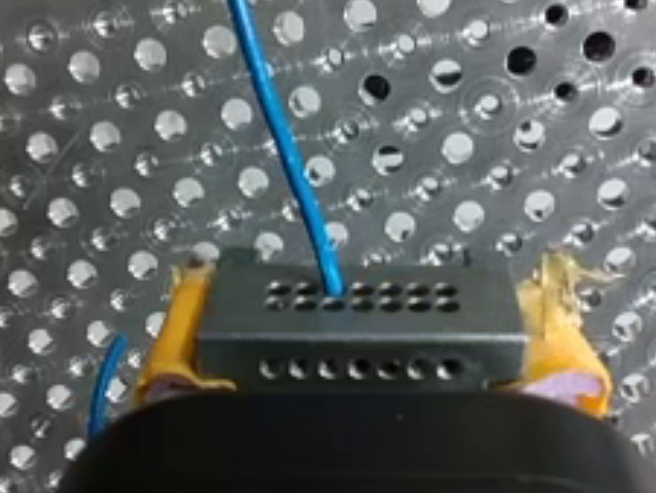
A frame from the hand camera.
- Given 20 centimetres, is the grey connector located at (354, 313) nearer the camera than that? (yes/no)
- Yes
- Given the surface at (255, 296) and the surface at (345, 488), return the one closer to the camera.
- The surface at (345, 488)
- Who's farther from the camera here, the surface at (301, 386) or the surface at (196, 161)?
- The surface at (196, 161)
- Is it more than 51 centimetres from the camera to the surface at (86, 313)? (yes/no)
- No
- Compare the depth of the surface at (622, 214) and the surface at (310, 409); which is closer to the camera?
- The surface at (310, 409)
- What is the true 3D distance from the surface at (622, 214) to the grey connector located at (354, 313)? Use cm. No need to be exact. Write numbers in words.
- Fifteen centimetres
